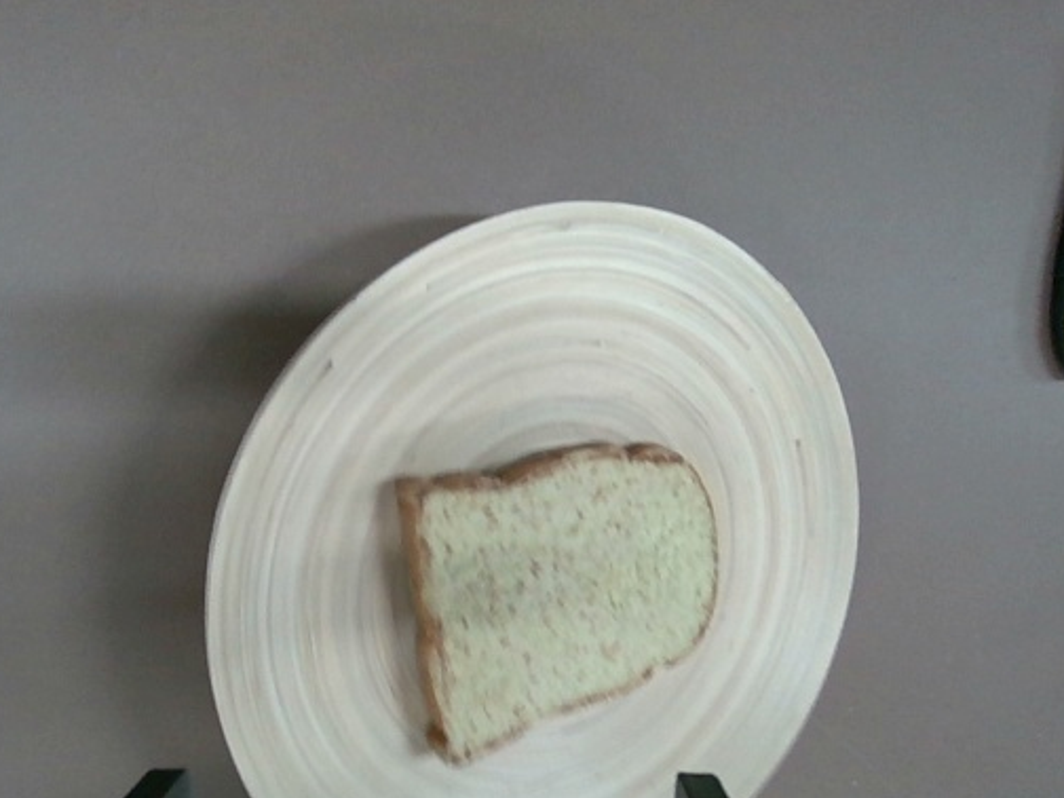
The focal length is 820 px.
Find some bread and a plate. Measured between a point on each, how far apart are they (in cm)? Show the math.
Bread: at (558, 566), depth ≈ 33.9 cm
Plate: at (554, 324), depth ≈ 32.3 cm
Offset in the image plane ≈ 9.7 cm
Depth offset = 33.9 − 32.3 = 1.6 cm
Total distance = √(offset in the image plane² + depth offset²) = √(9.7² + 1.6²) = 9.8 cm
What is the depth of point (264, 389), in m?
0.304
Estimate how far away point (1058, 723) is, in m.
0.593
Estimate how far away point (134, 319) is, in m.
0.278
